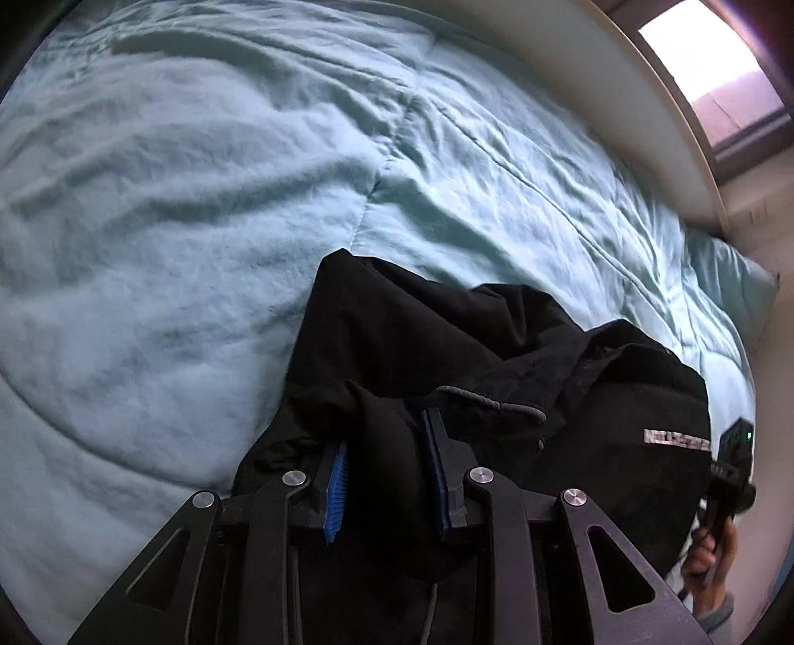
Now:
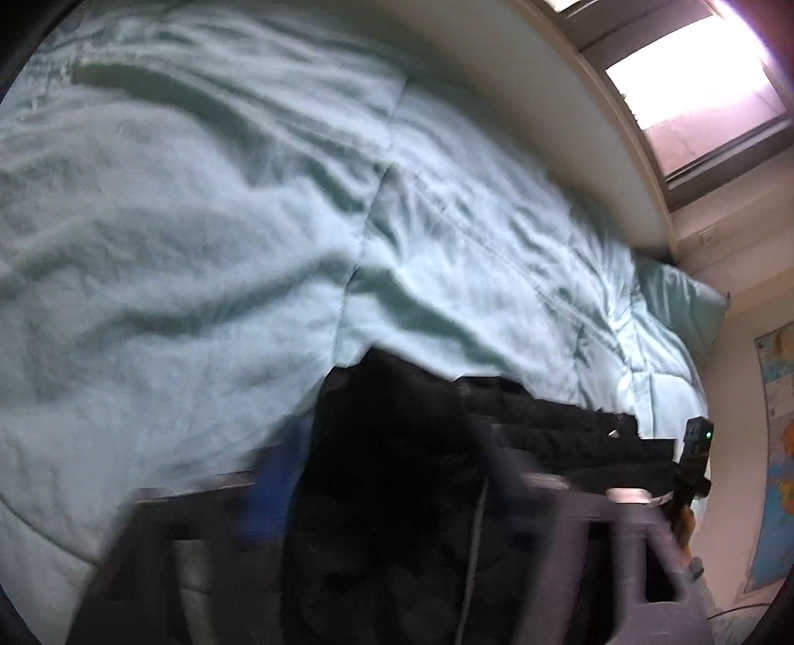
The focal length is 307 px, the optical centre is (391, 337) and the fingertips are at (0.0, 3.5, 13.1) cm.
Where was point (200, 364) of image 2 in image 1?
[212, 245]
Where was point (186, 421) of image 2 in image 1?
[188, 292]
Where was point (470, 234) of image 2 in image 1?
[504, 167]
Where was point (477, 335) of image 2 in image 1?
[509, 255]
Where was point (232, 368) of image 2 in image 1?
[241, 248]
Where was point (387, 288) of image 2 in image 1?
[410, 197]
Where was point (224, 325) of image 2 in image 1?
[241, 214]
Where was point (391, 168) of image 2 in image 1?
[417, 98]
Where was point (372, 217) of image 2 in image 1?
[398, 139]
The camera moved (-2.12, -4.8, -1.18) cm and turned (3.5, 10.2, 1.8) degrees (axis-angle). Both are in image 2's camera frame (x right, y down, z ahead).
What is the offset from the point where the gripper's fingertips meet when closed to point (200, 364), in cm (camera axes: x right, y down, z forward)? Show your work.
Match in image 1: (212, 245)
Lens distortion: too large to triangulate
Estimated depth ≈ 12.4 cm
Right of the camera ≈ -9.0 cm
Down from the camera ≈ 1.3 cm
Offset = (right, down, depth) - fingertips = (-9.0, 1.3, 12.4) - (0.0, 3.5, 13.1) = (-9.0, -2.2, -0.7) cm
Is that point where the fingertips would close? no
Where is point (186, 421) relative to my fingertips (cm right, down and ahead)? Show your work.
Match in image 1: (188, 292)
Lens distortion: too large to triangulate
Estimated depth ≈ 11.3 cm
Right of the camera ≈ -9.3 cm
Down from the camera ≈ 3.8 cm
Offset = (right, down, depth) - fingertips = (-9.3, 3.8, 11.3) - (0.0, 3.5, 13.1) = (-9.3, 0.3, -1.8) cm
Is that point where the fingertips would close? no
